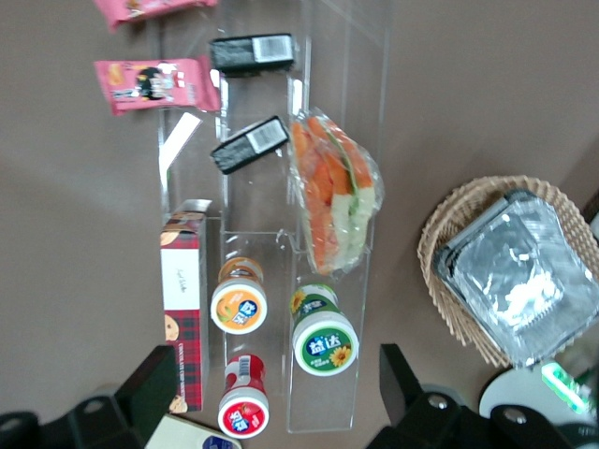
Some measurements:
**Question:** What's the depth of the surface at column 459, row 245 in this frame?
**Answer:** 465 millimetres.

**Question:** Depth of the surface at column 120, row 36 from the viewer?
**Answer:** 429 millimetres.

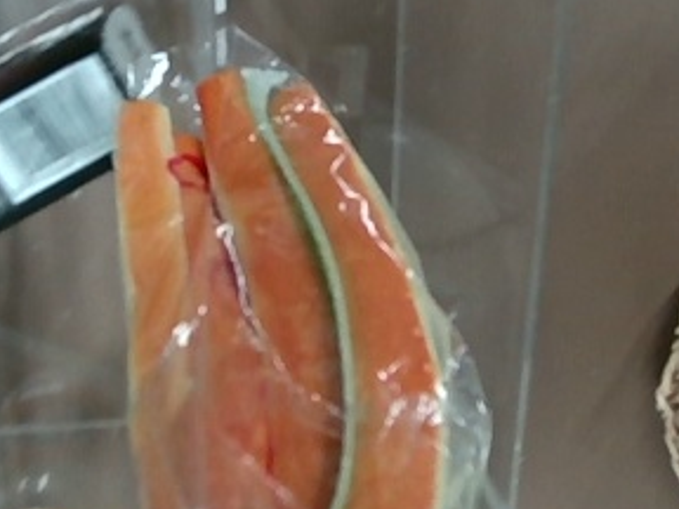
**Question:** What's the depth of the surface at column 121, row 133 in this frame?
**Answer:** 156 millimetres.

**Question:** Depth of the sandwich @ column 284, row 368 from the viewer?
**Answer:** 128 millimetres.

